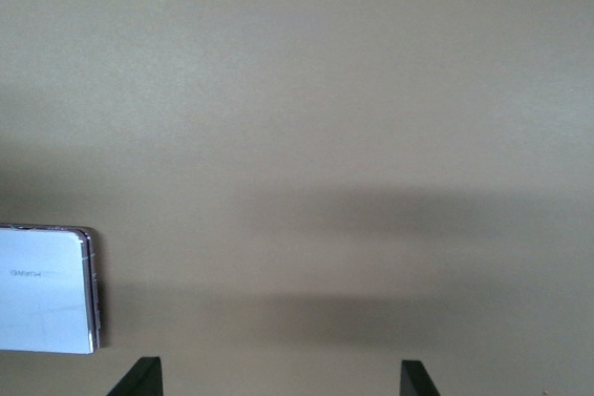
The phone at <35, 277> within 9 cm of the fingers' ends? nope
